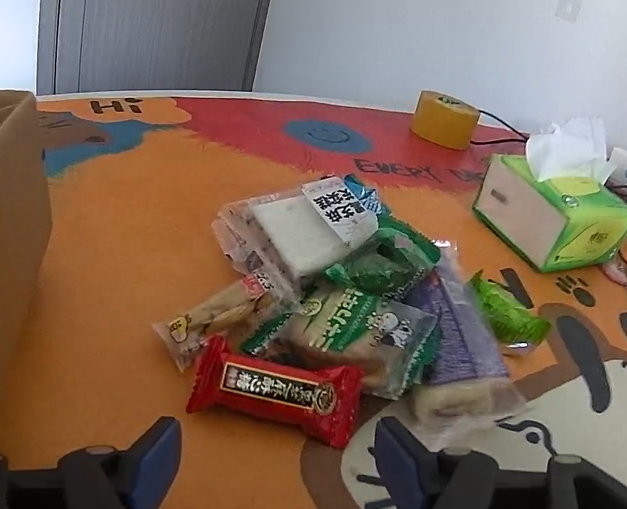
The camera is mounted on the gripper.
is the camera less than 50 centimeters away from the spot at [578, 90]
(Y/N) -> N
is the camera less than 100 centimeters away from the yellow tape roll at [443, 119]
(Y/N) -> Y
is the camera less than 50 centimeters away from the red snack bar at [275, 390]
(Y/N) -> Y
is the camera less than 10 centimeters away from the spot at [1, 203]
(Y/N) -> N
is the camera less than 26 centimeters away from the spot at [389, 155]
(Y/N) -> N
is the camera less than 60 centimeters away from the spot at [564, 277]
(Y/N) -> Y
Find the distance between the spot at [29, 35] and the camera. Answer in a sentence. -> From the look of it, the spot at [29, 35] is 147.7 centimeters from the camera.
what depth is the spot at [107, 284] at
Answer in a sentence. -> The estimated depth of the spot at [107, 284] from the camera is 25.5 centimeters.
